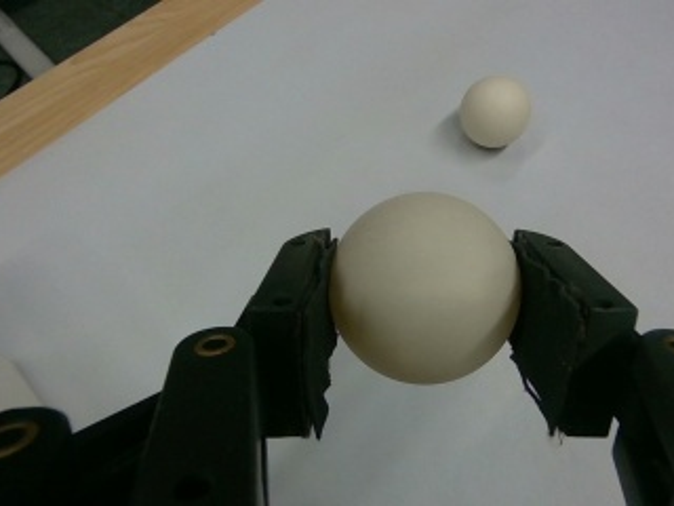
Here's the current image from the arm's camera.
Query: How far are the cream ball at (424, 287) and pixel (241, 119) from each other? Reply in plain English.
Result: Close to 255 mm.
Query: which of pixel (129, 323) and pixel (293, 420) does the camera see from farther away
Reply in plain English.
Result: Pixel (129, 323) is more distant.
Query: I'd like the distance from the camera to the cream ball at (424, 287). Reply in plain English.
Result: I'd estimate 80 mm.
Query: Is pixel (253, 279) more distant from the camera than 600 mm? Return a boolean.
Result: false
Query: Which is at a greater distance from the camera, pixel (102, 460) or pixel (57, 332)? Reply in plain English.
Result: Pixel (57, 332) sits farther back.
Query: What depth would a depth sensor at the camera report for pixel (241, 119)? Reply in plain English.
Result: 304 mm, roughly.
